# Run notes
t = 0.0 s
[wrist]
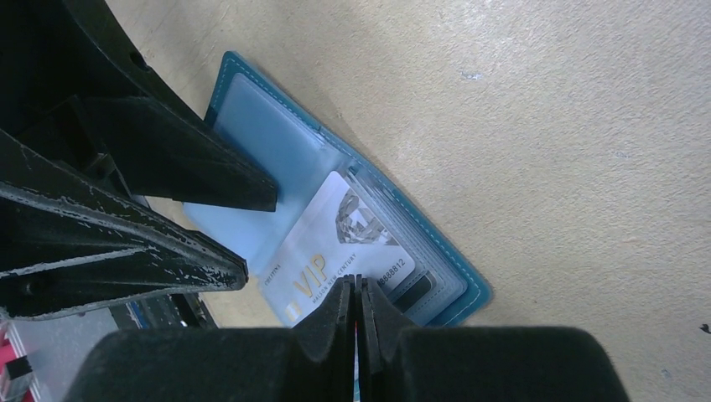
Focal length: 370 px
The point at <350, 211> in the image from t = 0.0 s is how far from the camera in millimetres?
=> The point at <350, 211> in the image from t = 0.0 s sits about 155 mm away.
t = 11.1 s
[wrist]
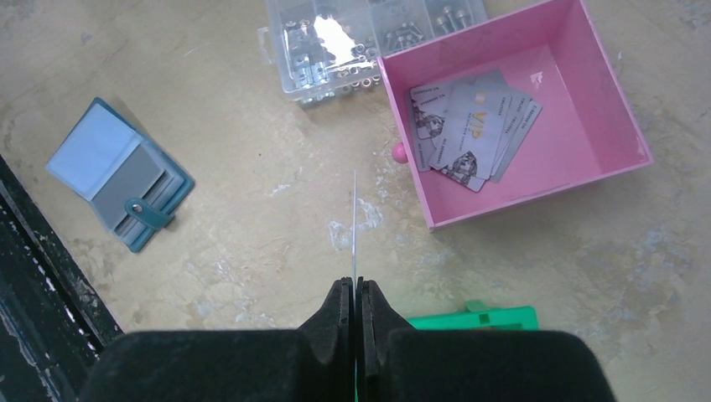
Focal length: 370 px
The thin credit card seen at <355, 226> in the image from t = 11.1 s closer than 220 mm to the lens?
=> Nope
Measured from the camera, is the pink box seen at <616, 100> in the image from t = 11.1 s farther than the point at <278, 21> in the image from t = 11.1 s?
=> Nope
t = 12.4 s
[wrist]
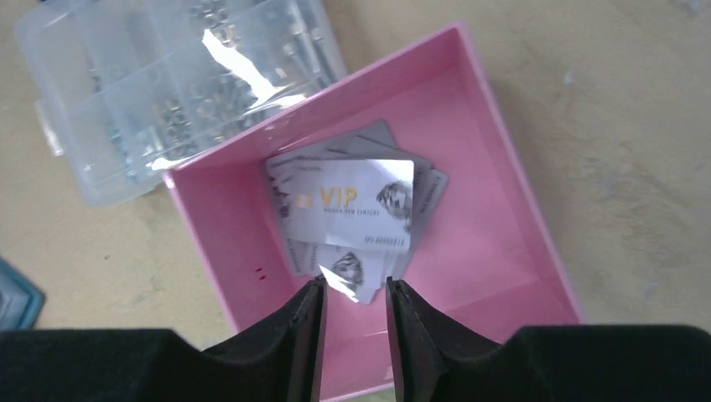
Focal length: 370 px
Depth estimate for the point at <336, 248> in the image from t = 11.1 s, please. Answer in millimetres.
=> I'd say 365 mm.
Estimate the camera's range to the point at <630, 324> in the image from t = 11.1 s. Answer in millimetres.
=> Roughly 311 mm from the viewpoint.
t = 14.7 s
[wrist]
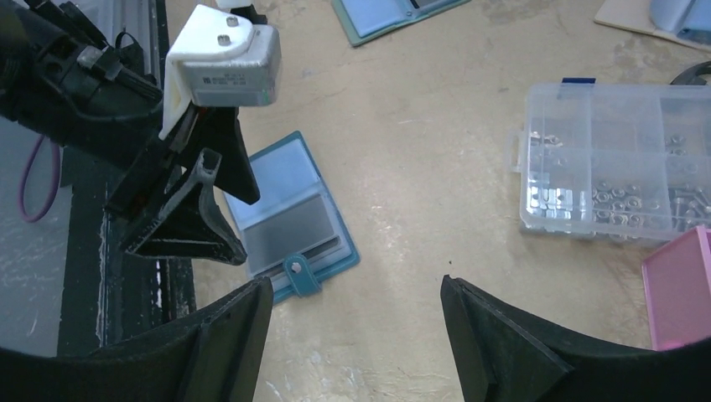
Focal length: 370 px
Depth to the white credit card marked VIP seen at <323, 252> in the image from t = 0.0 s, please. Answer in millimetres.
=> It's 167 mm away.
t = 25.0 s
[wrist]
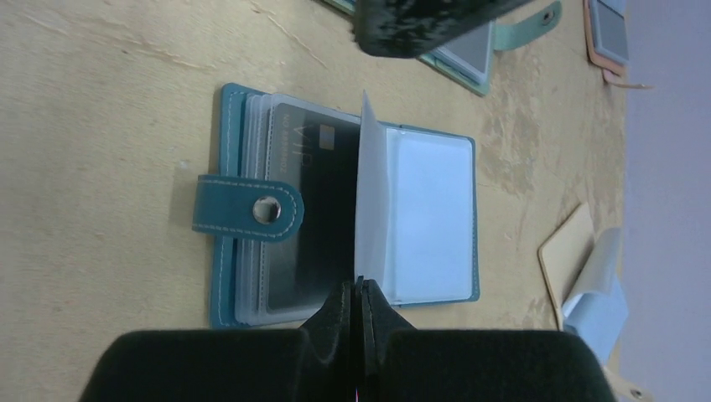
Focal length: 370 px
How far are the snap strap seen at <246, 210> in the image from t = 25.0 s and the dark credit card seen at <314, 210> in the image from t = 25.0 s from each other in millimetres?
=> Approximately 39 mm.
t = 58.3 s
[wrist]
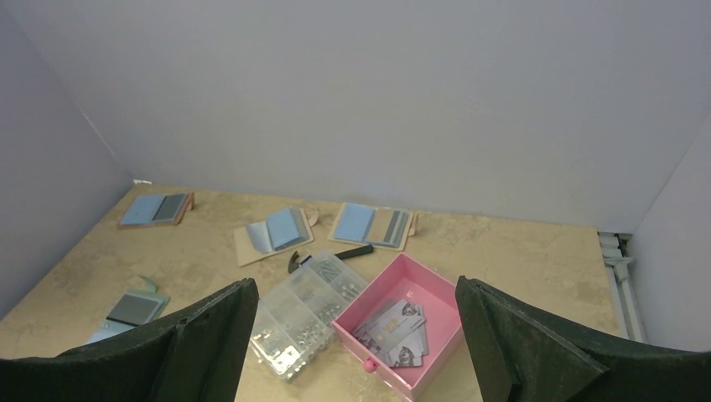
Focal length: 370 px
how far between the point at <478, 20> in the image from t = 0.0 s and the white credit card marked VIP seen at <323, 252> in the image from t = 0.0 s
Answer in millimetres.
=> 112 mm or so.
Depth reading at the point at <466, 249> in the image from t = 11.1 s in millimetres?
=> About 343 mm from the camera.
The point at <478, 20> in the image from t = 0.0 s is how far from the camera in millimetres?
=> 127 mm from the camera.
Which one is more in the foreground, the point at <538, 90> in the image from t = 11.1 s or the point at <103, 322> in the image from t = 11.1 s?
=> The point at <538, 90> in the image from t = 11.1 s is closest.
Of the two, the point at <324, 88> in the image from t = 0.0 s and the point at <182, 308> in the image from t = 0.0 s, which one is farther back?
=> The more distant is the point at <182, 308> in the image from t = 0.0 s.
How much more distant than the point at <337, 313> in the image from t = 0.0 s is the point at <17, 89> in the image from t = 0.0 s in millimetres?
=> Estimated 30 mm.
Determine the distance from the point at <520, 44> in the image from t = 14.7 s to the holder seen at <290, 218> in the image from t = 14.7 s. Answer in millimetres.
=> Around 317 mm.
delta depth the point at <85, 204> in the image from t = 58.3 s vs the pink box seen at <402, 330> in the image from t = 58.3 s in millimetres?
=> About 301 mm further away.
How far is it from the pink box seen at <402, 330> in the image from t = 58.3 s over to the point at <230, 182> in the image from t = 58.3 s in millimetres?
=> The distance is about 561 mm.
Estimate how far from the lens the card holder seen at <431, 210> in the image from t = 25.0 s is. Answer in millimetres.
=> It's 207 mm away.
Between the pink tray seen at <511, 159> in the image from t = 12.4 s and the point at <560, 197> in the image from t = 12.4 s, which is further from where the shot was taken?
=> I'd go with the point at <560, 197> in the image from t = 12.4 s.
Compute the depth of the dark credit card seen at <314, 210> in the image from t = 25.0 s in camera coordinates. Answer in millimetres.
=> Close to 162 mm.
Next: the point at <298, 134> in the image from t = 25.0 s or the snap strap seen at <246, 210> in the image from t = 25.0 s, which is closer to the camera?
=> Going with the snap strap seen at <246, 210> in the image from t = 25.0 s.
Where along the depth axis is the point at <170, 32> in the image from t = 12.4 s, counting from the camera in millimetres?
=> Around 222 mm.
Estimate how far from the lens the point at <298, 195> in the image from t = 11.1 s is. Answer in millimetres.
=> It's 379 mm away.
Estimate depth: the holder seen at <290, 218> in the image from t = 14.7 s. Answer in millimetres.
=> It's 355 mm away.
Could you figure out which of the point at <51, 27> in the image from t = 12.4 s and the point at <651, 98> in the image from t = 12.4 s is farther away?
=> The point at <51, 27> in the image from t = 12.4 s is further.
